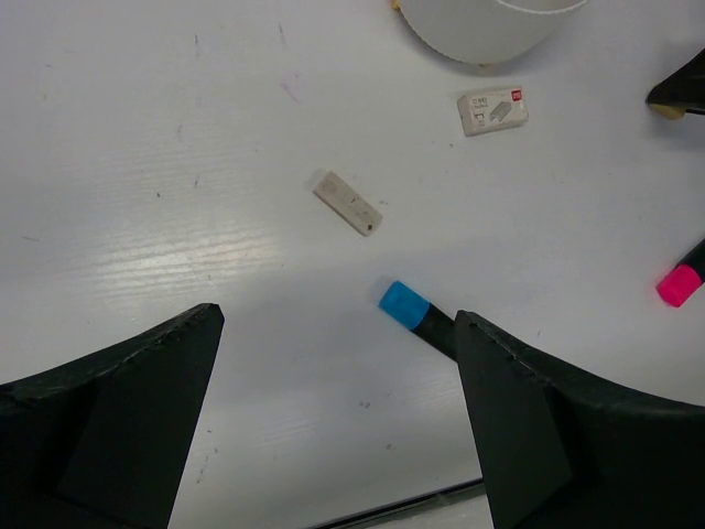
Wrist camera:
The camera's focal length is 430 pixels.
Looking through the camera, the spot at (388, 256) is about 34.6 cm away.
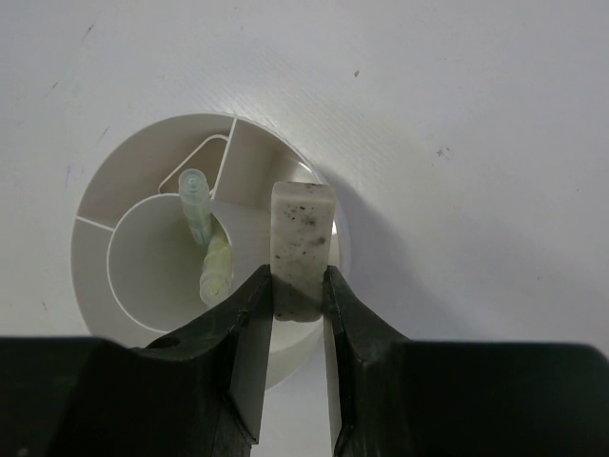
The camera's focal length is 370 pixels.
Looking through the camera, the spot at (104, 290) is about 21.3 cm away.
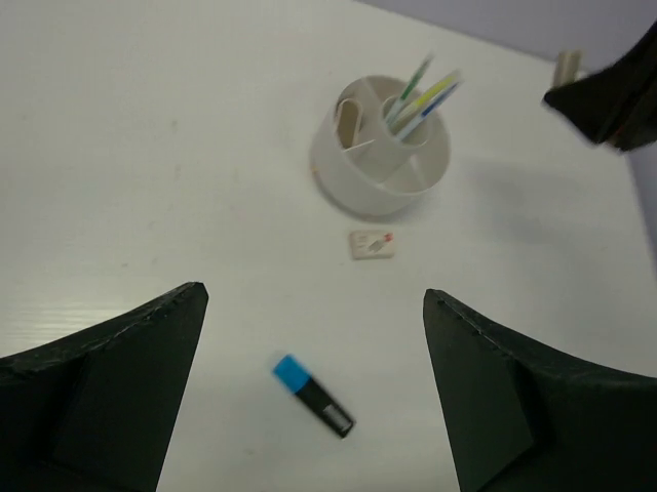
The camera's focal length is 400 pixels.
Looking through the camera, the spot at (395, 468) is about 44.1 cm away.
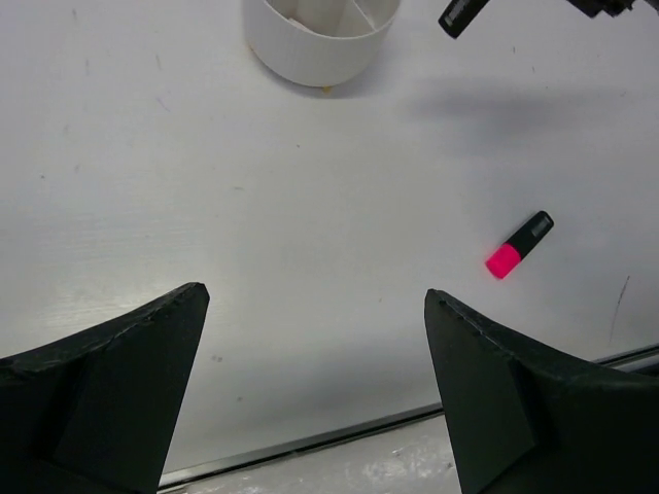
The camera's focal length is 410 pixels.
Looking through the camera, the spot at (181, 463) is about 33.2 cm away.
